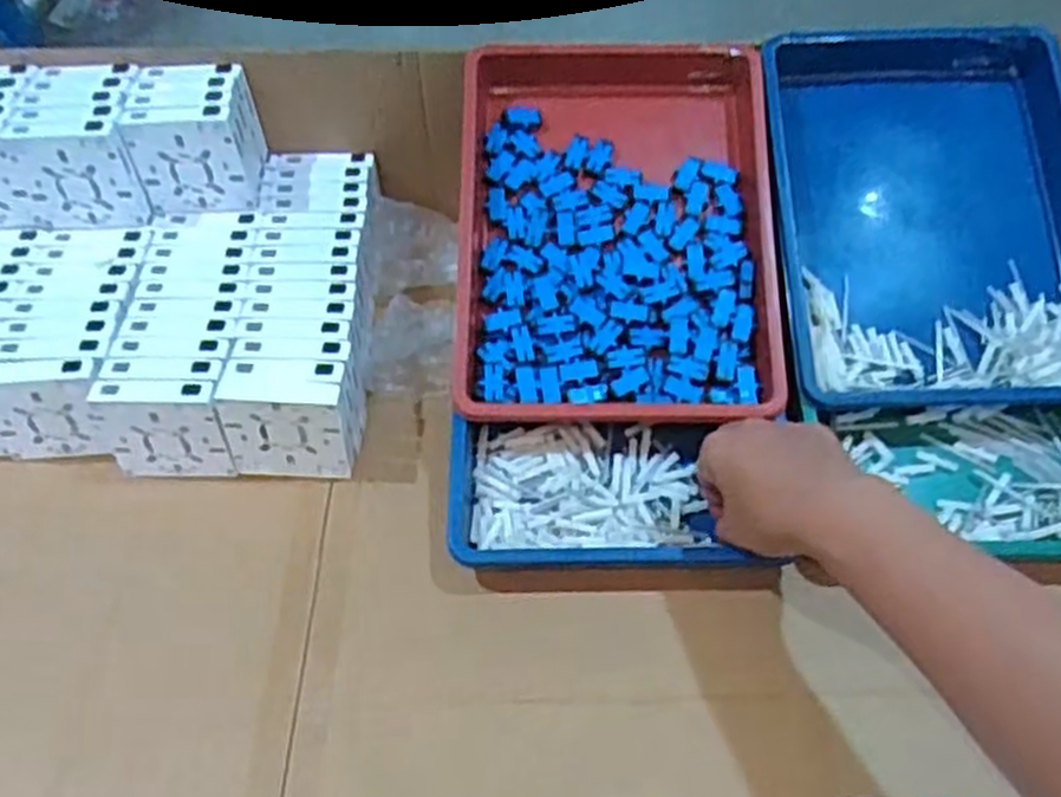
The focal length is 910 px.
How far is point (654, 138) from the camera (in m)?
0.671
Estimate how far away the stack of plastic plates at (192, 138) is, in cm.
76.7
